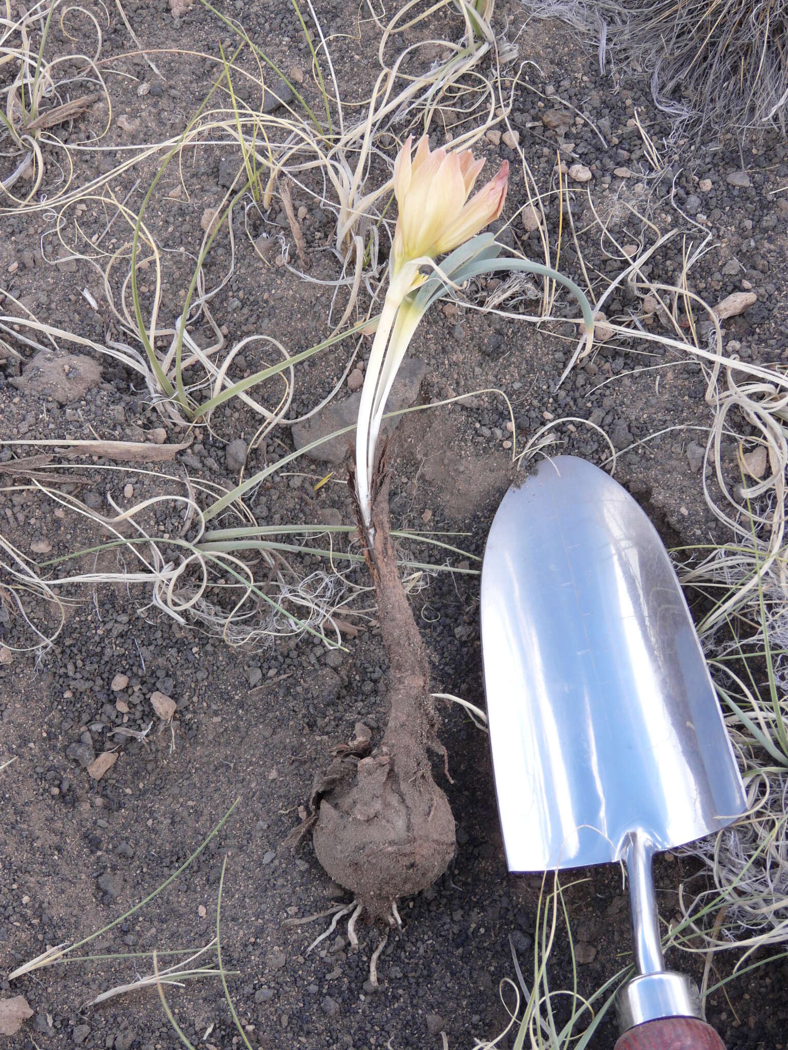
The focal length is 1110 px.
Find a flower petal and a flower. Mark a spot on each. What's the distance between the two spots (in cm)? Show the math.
Flower petal: at (475, 213), depth ≈ 37.7 cm
Flower: at (441, 201), depth ≈ 36.8 cm
Gap in the image plane ≈ 1.2 cm
Depth gap = 37.7 - 36.8 = 0.9 cm
Distance = sqrt(gap in the image plane^2 + depth gap^2) = sqrt(1.2^2 + 0.9^2) = 1.5 cm
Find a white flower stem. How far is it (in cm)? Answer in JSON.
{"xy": [369, 403], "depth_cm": 41.1}
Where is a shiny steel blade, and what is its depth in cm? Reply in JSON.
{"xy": [595, 680], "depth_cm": 44.8}
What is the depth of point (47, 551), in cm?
44.9
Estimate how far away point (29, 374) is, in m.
0.452
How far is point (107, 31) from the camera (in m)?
0.518
